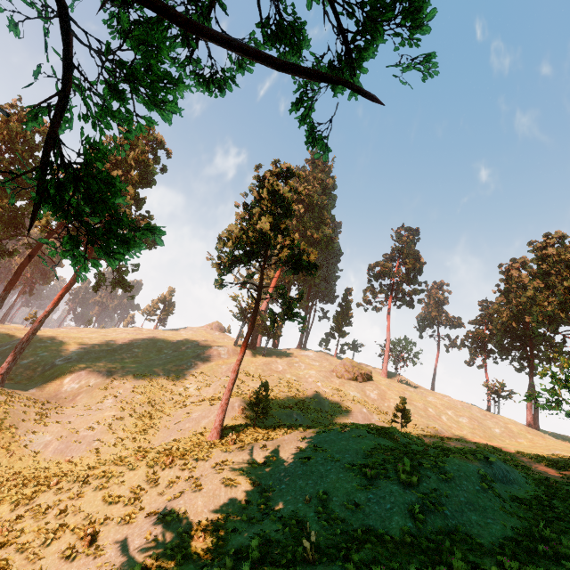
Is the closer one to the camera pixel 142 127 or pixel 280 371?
pixel 142 127

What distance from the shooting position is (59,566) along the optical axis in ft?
36.2

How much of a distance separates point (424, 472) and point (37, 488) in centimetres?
2094

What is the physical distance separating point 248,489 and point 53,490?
37.1 feet

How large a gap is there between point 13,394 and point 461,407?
184ft

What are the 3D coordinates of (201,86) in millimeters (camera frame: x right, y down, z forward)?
(-1989, -4734, 6809)

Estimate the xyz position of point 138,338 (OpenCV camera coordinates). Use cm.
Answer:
(-2554, 939, 4969)

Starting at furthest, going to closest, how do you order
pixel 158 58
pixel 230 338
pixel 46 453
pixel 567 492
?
pixel 230 338 → pixel 46 453 → pixel 567 492 → pixel 158 58

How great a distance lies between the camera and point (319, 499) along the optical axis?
11.4 m

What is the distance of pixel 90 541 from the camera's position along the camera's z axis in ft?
38.8

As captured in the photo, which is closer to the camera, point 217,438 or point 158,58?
point 158,58

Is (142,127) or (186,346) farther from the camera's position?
(186,346)

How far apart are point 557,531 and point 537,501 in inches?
78.1

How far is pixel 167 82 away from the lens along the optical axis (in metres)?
3.84

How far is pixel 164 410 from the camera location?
2864 cm

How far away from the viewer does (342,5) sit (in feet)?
16.7

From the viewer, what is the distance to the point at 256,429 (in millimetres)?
22062

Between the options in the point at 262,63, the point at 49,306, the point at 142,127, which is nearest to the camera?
the point at 262,63

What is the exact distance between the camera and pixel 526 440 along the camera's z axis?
35.7m

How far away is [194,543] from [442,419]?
118 feet

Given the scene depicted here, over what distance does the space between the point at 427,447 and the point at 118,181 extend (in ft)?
64.0

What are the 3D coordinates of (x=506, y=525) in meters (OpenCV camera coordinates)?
(7.35, 7.97, 9.47)

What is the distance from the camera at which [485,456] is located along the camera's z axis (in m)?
14.0
